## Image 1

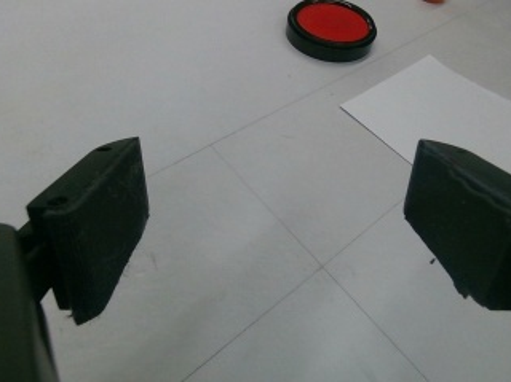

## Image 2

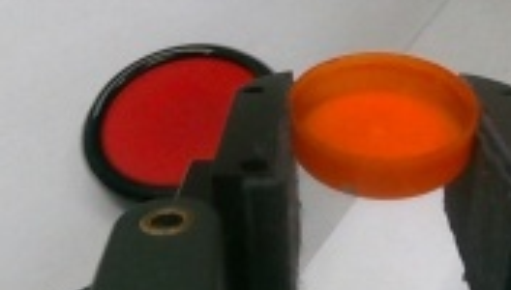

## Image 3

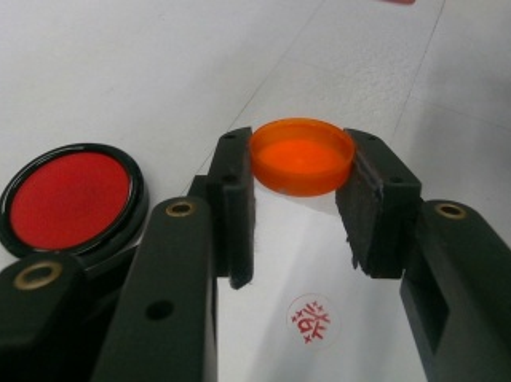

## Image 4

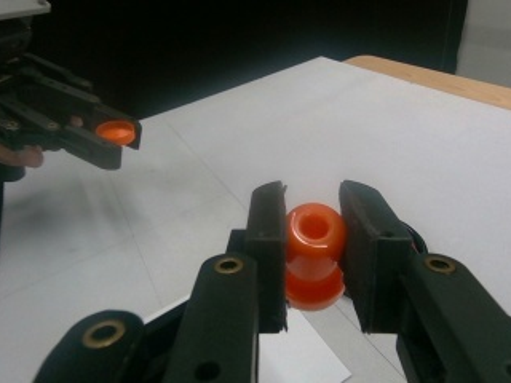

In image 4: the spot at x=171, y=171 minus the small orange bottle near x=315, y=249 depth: 28.9 cm
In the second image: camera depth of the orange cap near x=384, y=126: 8.0 cm
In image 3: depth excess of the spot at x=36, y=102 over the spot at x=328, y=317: 7.7 cm
